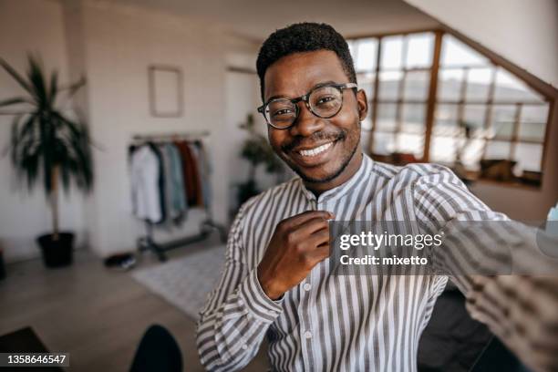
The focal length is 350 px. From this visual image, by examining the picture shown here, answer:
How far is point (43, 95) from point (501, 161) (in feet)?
17.7

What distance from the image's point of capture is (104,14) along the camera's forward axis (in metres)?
3.42

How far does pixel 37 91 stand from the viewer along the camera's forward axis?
10.5 ft

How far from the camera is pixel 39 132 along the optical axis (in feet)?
11.0

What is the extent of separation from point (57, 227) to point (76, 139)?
103 cm

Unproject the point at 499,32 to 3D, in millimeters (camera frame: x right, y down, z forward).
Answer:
(927, -647, 1455)

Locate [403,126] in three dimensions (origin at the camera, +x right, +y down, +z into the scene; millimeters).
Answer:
(1873, -899, 5199)

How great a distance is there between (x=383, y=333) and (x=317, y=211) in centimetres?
35

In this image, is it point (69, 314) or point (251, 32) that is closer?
point (69, 314)

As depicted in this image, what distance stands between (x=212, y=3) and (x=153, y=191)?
1972mm

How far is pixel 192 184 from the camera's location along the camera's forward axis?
399 cm

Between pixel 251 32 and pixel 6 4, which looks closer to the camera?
pixel 6 4

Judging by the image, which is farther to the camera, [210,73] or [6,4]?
[210,73]

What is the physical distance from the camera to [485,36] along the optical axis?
1441mm

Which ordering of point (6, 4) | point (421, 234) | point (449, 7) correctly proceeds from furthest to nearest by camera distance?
point (6, 4), point (449, 7), point (421, 234)

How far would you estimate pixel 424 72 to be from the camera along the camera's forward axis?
4863mm

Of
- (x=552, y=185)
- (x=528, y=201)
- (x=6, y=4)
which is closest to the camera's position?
(x=552, y=185)

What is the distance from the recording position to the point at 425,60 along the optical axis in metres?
4.78

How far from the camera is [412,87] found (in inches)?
197

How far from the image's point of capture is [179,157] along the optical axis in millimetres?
3826

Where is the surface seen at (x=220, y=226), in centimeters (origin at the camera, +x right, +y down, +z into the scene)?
(-76, 53, 449)

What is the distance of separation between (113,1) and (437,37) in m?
3.88

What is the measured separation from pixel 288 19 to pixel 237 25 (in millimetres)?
782
